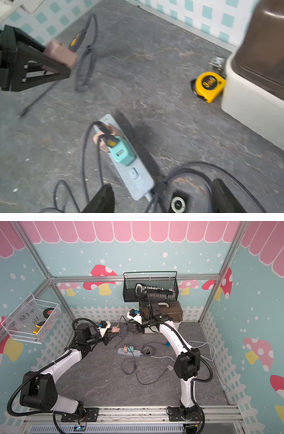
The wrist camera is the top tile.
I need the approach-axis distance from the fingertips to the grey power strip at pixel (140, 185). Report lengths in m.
Estimated 0.122 m.
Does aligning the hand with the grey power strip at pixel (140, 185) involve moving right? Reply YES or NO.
NO
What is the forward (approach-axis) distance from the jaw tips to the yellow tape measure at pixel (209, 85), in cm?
Around 25.8 cm to go.
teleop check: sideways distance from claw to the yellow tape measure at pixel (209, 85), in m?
Should be 0.101 m to the right.
